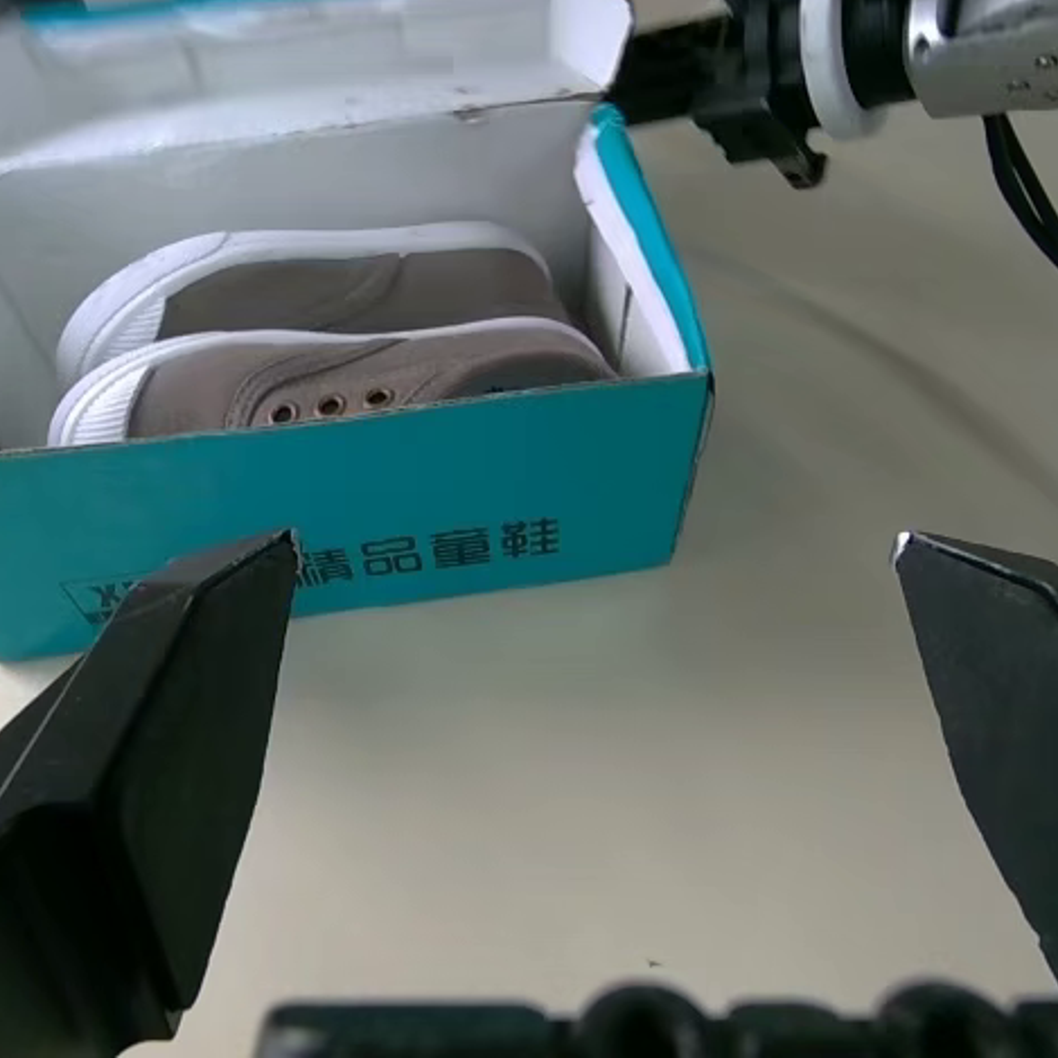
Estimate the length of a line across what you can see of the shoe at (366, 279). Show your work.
Actual span ≈ 13.2 cm
Endpoints: (71, 319), (541, 257)
Span in pixels = √((541 − 71)² + (319 − 257)²) = 474 px
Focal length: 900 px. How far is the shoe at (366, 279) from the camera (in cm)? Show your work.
Distance from the camera = focal length × actual span ÷ span in pixels = 900 × 13.2 ÷ 474 = 25.1 cm
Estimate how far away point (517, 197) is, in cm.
27.6
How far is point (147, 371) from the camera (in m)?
0.21
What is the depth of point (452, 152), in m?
0.27
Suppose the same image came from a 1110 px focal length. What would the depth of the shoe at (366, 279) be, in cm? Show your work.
Distance from the camera = focal length × actual span ÷ span in pixels = 1110 × 13.2 ÷ 474 = 30.9 cm
